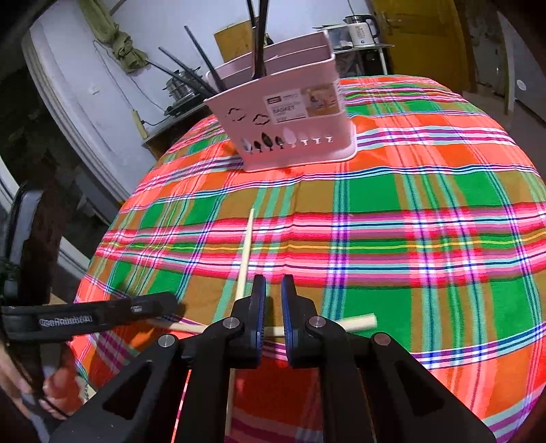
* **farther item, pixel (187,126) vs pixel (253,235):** pixel (187,126)
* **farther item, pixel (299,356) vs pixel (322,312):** pixel (322,312)
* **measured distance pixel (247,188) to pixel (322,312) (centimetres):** 16.1
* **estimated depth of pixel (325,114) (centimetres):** 17.6
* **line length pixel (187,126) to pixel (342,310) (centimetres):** 158.9
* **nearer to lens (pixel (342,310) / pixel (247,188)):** pixel (342,310)
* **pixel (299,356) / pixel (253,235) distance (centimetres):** 13.3
